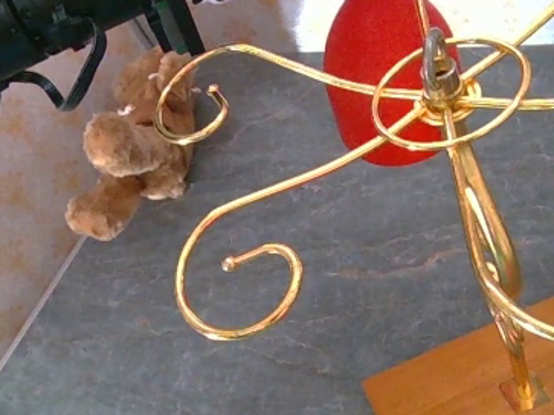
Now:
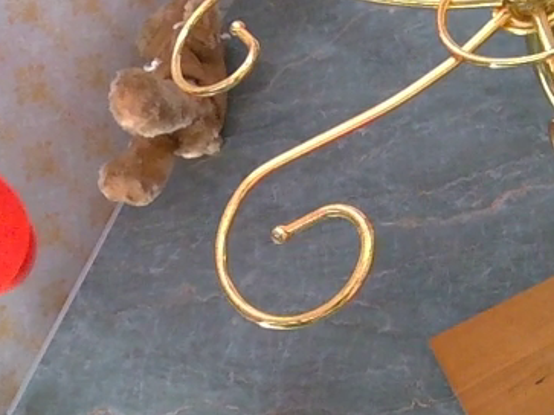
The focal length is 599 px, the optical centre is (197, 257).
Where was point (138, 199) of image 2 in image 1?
[102, 233]
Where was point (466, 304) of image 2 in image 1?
[397, 351]
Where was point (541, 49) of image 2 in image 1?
[446, 138]
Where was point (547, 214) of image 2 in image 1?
[471, 275]
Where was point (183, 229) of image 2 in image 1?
[143, 266]
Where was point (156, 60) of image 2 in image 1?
[130, 105]
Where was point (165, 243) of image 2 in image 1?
[124, 277]
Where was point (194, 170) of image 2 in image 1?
[157, 211]
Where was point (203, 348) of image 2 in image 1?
[154, 380]
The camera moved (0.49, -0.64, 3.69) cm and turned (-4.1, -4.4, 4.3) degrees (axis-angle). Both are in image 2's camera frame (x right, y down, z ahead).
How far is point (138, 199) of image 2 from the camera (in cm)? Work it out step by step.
Same point in image 1: (102, 233)
Lens distortion: small
Without the rotation = (102, 233) rotated by (4.1, 4.4, -4.3) degrees = (145, 196)
Disparity in x = 145 - 138 = 7 px, too small to triangulate
Depth by eye: about 66.4 cm
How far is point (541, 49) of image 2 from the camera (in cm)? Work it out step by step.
Same point in image 1: (446, 138)
Lens distortion: small
Without the rotation = (446, 138) rotated by (4.1, 4.4, -4.3) degrees = (495, 66)
Disparity in x = 495 - 541 = -46 px
Pixels from centre = 495 - 197 = 298 px
Depth = (focal length * move right - pixels from centre * move ahead) / disparity = (599 * 0.49 - 298 * 3.69) / (-46) = (293.51 - 1099.62) / (-46) = -806.11 / (-46) = 17.5 cm
